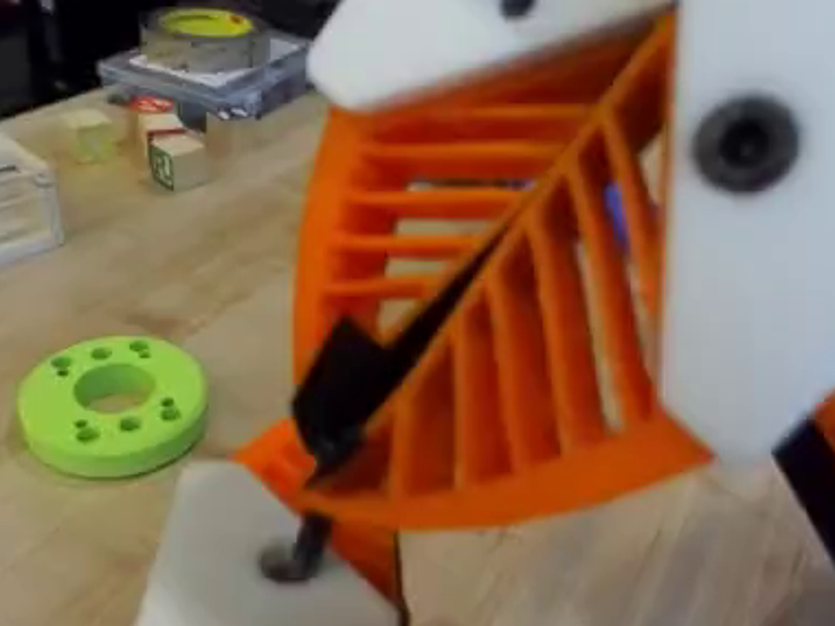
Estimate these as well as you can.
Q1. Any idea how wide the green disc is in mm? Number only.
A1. 85

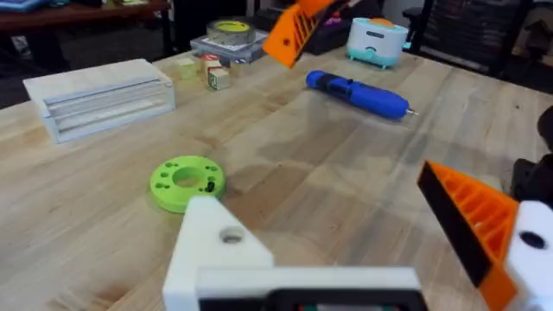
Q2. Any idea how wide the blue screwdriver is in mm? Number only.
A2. 41

